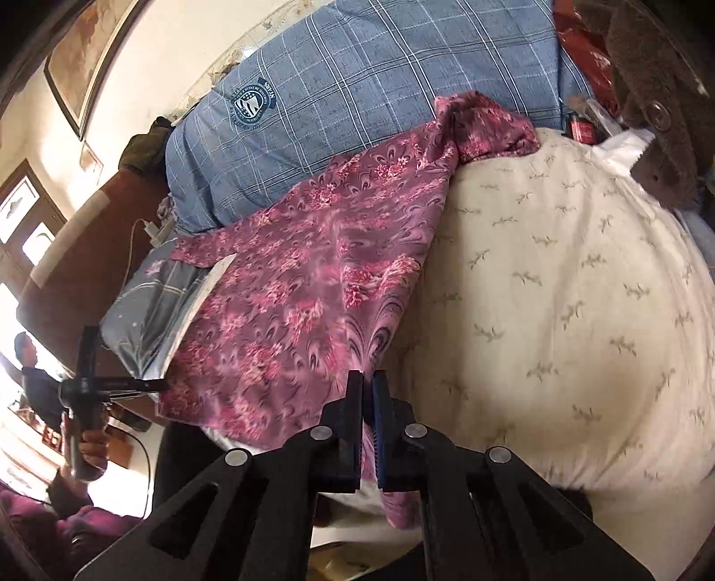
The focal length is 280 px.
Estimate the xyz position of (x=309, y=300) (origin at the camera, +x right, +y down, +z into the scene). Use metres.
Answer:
(-0.061, -0.005, 0.314)

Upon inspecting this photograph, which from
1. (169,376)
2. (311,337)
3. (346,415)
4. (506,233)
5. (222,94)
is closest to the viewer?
(346,415)

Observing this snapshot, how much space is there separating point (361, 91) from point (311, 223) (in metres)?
0.29

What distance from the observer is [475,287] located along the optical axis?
218mm

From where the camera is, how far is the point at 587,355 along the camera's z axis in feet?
0.46

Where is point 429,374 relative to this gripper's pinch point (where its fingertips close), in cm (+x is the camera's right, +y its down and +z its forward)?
(4.9, 1.6, 6.7)

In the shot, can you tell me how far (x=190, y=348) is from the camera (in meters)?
0.40

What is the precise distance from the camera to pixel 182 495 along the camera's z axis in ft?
0.15

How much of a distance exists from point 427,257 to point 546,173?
0.648ft

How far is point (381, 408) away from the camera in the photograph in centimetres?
9.2

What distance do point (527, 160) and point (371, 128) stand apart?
12.08 inches

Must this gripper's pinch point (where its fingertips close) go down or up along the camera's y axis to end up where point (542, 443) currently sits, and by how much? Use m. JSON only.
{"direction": "down", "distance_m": 0.051}

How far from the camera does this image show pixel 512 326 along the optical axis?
18.3 cm

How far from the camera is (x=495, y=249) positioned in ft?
0.75

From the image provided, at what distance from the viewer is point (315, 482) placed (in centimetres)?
6.4

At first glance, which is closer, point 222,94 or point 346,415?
point 346,415

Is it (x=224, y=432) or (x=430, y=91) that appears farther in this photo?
(x=430, y=91)

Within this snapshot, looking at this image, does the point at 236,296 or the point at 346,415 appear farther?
the point at 236,296

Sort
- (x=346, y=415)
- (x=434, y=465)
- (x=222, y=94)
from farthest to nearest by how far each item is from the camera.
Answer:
(x=222, y=94)
(x=346, y=415)
(x=434, y=465)

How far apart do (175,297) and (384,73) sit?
2.424ft

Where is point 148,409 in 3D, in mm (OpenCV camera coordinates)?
(-786, 386, 732)

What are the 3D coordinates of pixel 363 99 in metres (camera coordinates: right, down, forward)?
(0.003, -0.402, 0.432)

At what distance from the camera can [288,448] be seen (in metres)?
0.07

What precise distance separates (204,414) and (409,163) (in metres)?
0.48

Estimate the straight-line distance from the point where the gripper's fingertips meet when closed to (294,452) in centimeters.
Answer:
6.3

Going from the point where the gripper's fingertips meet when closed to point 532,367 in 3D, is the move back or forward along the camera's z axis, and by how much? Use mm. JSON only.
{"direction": "forward", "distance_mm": 30}

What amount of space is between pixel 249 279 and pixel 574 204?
1.522 ft
